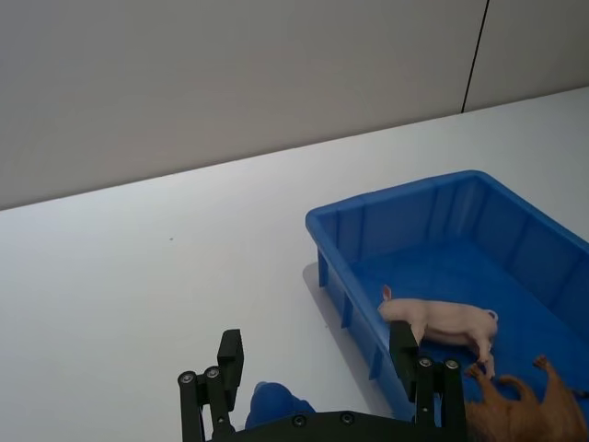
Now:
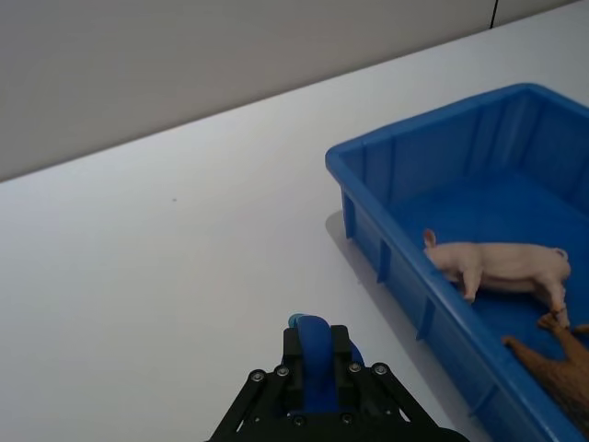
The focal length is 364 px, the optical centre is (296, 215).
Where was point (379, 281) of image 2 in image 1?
[343, 326]
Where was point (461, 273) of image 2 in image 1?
[409, 325]
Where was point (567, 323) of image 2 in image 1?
[493, 373]
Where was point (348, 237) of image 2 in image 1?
[320, 285]
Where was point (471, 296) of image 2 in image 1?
[416, 345]
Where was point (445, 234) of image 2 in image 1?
[402, 289]
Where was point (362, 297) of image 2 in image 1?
[327, 340]
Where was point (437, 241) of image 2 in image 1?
[392, 296]
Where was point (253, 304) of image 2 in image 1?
hidden
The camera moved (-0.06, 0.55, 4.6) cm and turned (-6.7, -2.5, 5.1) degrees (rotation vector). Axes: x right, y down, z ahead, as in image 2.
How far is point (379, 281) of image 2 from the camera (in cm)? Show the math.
Same point in image 1: (343, 326)
Lens distortion: small
With the camera's turn undone = (343, 326) rotated by (6.7, 2.5, -5.1) degrees = (365, 276)
Parallax in x = 365 − 379 = -14 px
Pixels from centre = 365 − 296 = 69 px
Depth = (focal length × move right − pixels from centre × move ahead) / parallax = (364 × (-0.06) − 69 × 4.6) / (-14) = (-21.84 − 317.4) / (-14) = -339.24 / (-14) = 24.2 cm
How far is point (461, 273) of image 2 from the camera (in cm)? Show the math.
Same point in image 1: (409, 325)
Lens distortion: small
With the camera's turn undone = (409, 325) rotated by (6.7, 2.5, -5.1) degrees = (431, 270)
Parallax in x = 431 − 461 = -30 px
Pixels from centre = 431 − 296 = 135 px
Depth = (focal length × move right − pixels from centre × move ahead) / parallax = (364 × (-0.06) − 135 × 4.6) / (-30) = (-21.84 − 621) / (-30) = -642.84 / (-30) = 21.4 cm
